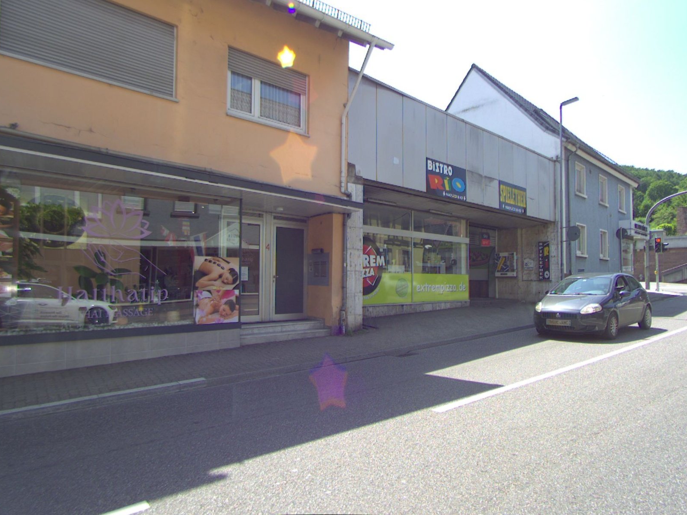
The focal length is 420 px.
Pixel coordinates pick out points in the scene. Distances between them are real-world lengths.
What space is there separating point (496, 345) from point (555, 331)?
2736 mm

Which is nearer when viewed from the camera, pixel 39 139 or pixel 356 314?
pixel 39 139

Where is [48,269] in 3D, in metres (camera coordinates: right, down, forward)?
(-5.54, 0.22, 7.74)

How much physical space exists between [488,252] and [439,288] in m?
6.19

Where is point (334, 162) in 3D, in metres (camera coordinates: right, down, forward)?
(-0.23, -2.12, 9.86)

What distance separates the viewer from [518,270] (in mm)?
18994

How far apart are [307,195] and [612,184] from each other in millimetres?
22321

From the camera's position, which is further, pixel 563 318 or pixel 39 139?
pixel 563 318

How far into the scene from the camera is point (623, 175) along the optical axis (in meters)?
25.0

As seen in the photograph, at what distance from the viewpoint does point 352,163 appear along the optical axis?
10265 millimetres

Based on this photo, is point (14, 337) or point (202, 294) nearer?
point (14, 337)

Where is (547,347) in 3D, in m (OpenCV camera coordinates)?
(3.93, 1.68, 8.31)

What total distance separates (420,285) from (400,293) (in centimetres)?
98

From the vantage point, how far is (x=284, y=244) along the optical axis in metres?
10.2

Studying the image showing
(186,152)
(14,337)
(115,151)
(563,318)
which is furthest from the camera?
(563,318)

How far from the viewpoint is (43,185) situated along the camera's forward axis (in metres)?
7.73

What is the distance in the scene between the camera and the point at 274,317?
31.3ft

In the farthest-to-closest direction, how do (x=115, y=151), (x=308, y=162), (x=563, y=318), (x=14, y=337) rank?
(x=563, y=318), (x=308, y=162), (x=115, y=151), (x=14, y=337)

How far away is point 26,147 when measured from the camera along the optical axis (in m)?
5.10

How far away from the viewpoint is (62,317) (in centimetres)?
652

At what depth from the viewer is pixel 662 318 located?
12.6m

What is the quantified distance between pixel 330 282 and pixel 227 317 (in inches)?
105

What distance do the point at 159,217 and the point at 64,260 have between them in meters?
5.33
